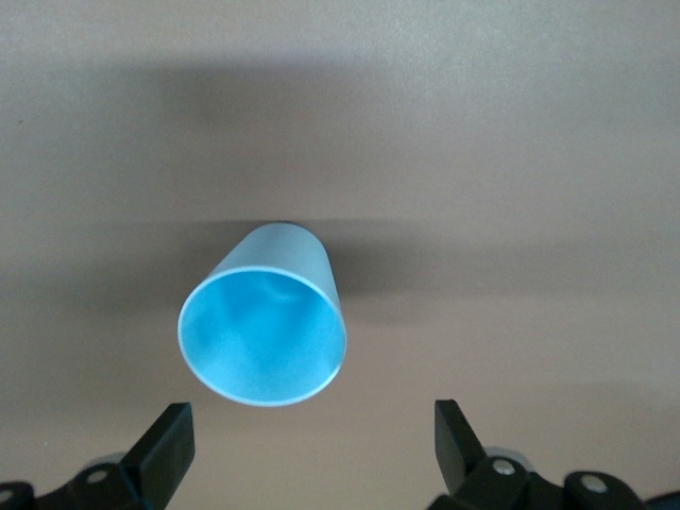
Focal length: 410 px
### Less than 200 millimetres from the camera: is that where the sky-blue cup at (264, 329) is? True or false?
false

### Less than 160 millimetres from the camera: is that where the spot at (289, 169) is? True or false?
false

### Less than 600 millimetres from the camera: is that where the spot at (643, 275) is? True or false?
true

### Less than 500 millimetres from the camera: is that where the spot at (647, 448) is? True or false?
true

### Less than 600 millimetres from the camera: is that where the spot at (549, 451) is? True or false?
true

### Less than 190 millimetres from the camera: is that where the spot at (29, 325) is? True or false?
false

